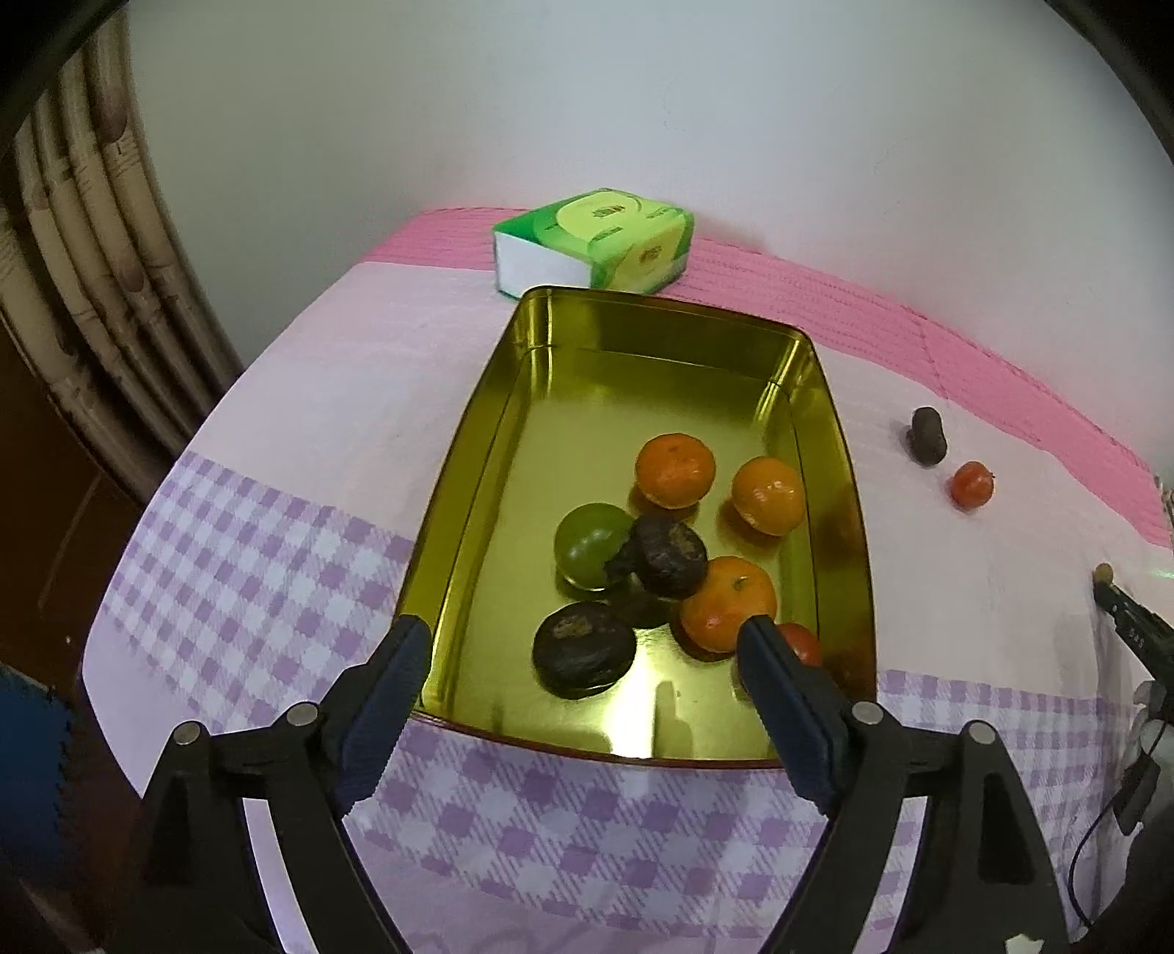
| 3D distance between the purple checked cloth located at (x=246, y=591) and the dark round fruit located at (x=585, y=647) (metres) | 0.18 |
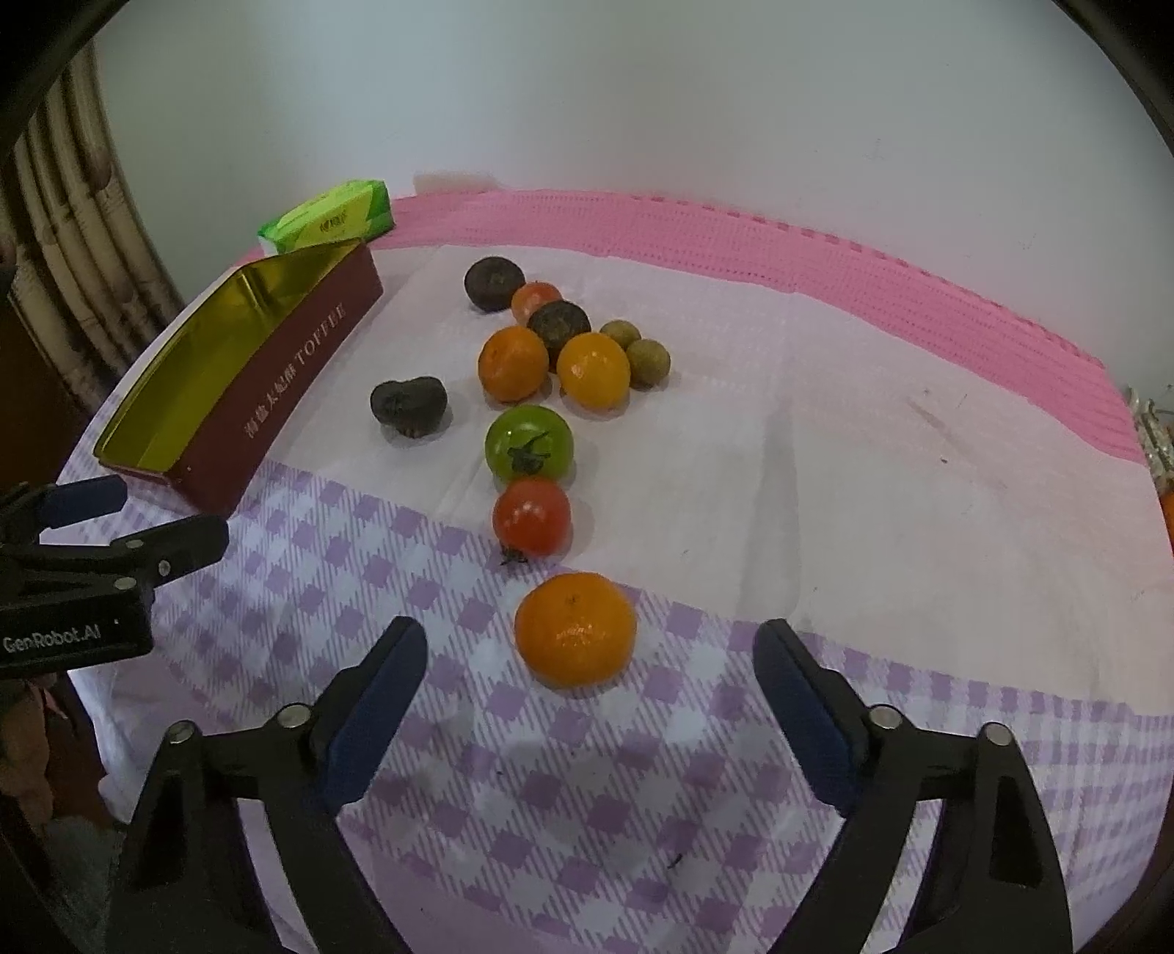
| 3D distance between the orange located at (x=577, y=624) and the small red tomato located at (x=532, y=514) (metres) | 0.05 |
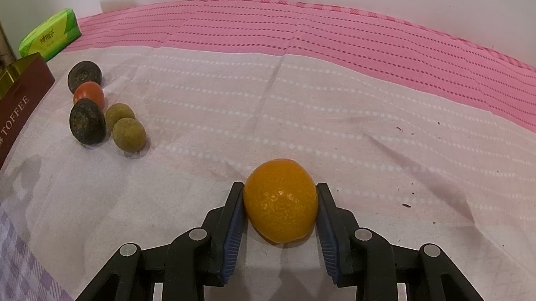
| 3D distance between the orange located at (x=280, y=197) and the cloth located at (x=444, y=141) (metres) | 0.14 |
